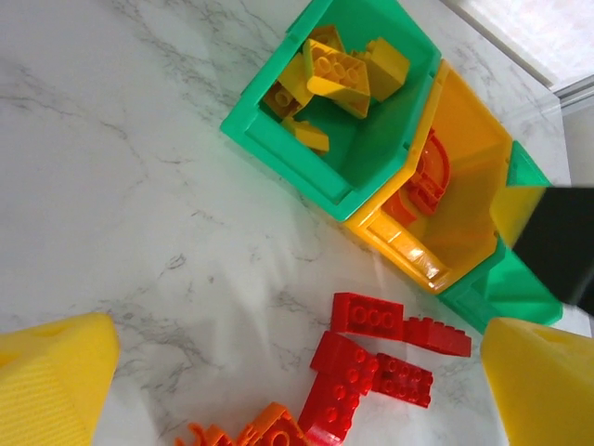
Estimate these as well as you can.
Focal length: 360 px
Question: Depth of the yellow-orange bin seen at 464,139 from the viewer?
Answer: Somewhere near 38.2 cm.

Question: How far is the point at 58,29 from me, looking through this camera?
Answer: It's about 23.4 cm away.

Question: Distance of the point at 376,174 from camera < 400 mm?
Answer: yes

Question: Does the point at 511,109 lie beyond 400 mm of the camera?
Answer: yes

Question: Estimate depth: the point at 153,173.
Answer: Somewhere near 24.8 cm.

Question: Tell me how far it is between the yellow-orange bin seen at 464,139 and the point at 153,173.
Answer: Best guess: 31.1 cm.

